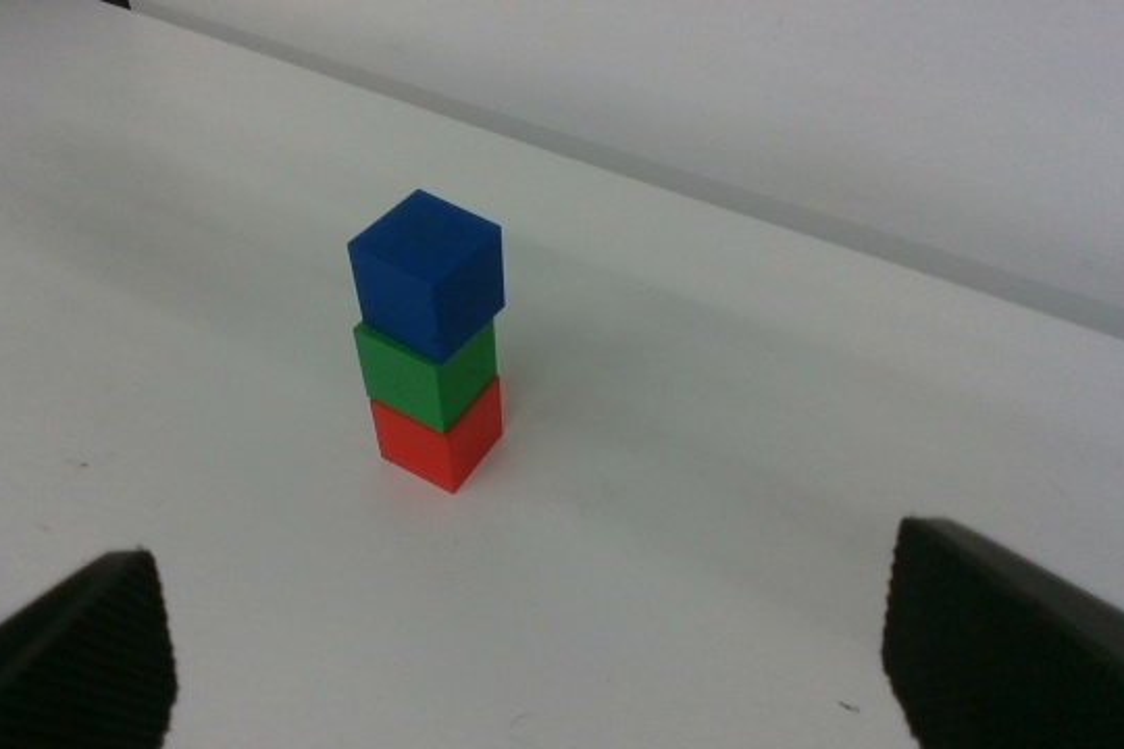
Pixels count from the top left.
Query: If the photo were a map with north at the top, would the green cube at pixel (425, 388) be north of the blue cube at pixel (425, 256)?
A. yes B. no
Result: B
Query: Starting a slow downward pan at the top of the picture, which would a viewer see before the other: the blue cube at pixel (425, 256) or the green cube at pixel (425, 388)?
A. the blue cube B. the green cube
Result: A
